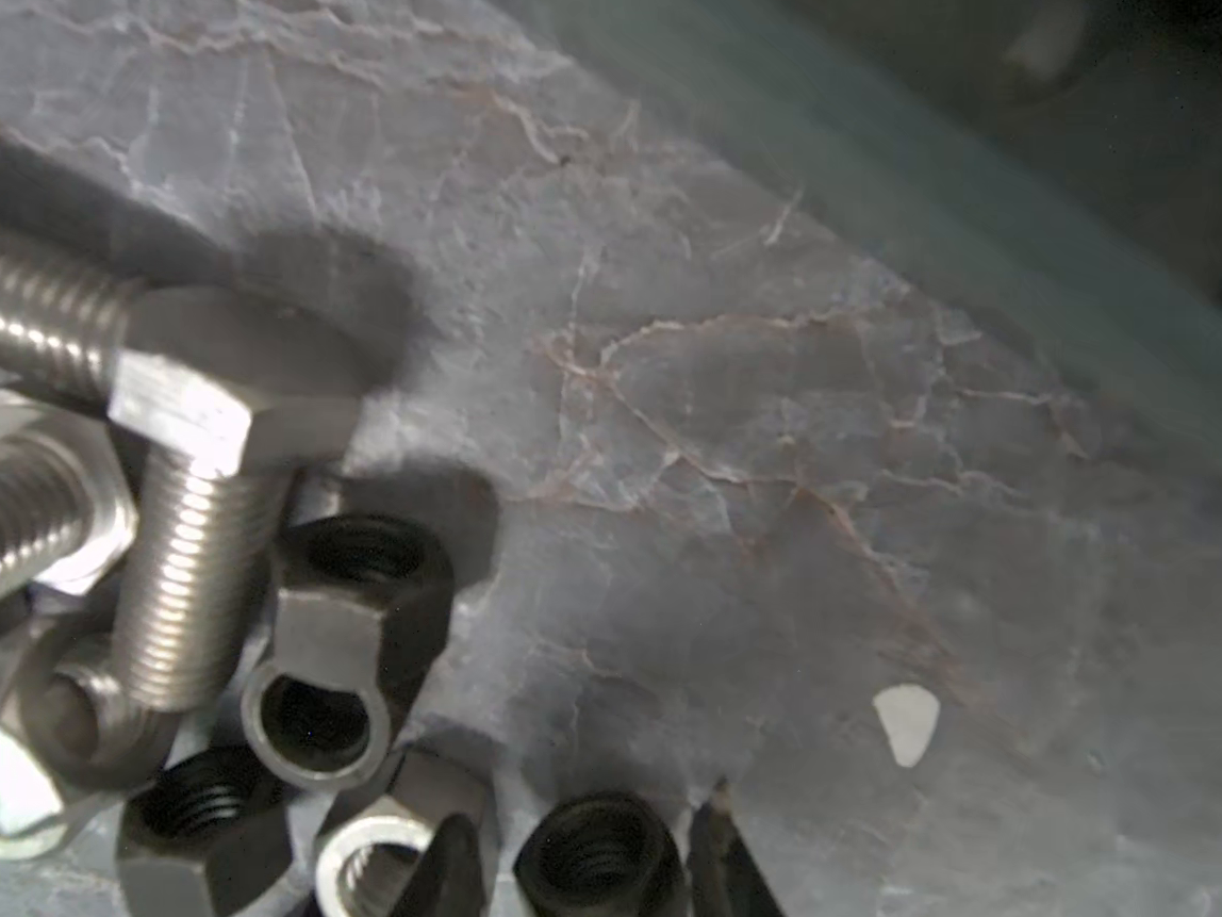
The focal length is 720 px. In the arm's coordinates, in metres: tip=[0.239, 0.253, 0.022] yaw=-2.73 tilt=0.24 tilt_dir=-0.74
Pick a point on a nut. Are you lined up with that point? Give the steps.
Nut: at (600, 891)
Where the gripper would land: (580, 793)
Error right in the picture ≈ 0.003 m
Error up in the picture ≈ -0.005 m
Picture right, in the arm's axes = (cos(yaw), sin(yaw)) = (cos(-2.73), sin(-2.73)) = (-0.916, -0.400)
Picture up, in the arm's axes = (-sin(yaw), cos(yaw)) = (0.400, -0.916)
Move = error right × picture right + error up × picture up = 0.003 × (-0.916, -0.400) + (-0.005) × (0.400, -0.916) = (-0.005, 0.003) m
New position = tip + move = (0.239, 0.253) + (-0.005, 0.003) = (0.234, 0.256) m
Length of the move = √((-0.005)² + 0.003²) = 0.006 m
Lined up (within 0.02 m)? 0.006 < 0.02, so yes
